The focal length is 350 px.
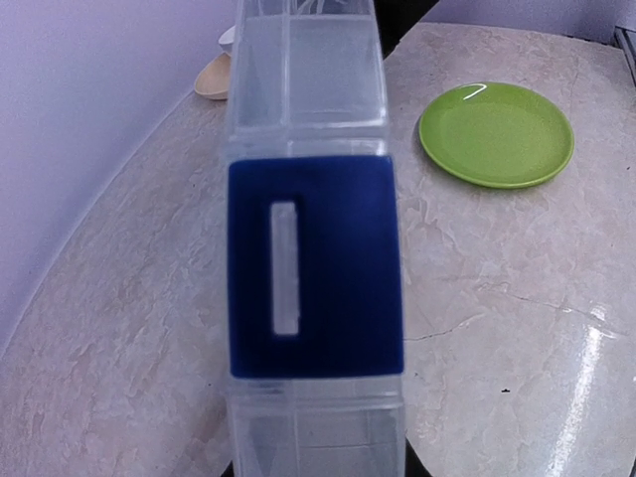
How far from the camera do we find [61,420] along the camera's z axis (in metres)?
0.28

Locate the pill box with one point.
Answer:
(308, 89)

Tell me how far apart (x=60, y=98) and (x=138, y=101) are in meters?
0.15

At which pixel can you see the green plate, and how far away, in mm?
(496, 134), 297 mm

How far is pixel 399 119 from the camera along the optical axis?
35.8 centimetres

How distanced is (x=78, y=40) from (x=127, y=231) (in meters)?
0.34

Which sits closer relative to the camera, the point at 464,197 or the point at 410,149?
the point at 464,197

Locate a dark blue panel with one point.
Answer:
(343, 278)

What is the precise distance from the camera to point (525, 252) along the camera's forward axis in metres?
0.23

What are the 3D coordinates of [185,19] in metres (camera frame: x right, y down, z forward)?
(-0.264, -0.433, 0.565)

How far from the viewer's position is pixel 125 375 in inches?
11.28

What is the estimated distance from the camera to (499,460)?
0.539 ft

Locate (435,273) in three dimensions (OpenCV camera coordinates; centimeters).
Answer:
(8.6, 2.6, 25.0)

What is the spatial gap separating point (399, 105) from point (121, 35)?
1.602 ft

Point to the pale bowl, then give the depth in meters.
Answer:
(212, 78), 0.553 meters

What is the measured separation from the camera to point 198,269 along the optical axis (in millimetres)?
330

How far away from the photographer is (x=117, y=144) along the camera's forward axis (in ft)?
1.76

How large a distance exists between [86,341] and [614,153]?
0.59m

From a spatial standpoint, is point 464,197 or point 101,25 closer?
point 464,197

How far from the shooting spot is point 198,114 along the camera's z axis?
1.708 ft

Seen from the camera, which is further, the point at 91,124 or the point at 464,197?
the point at 91,124
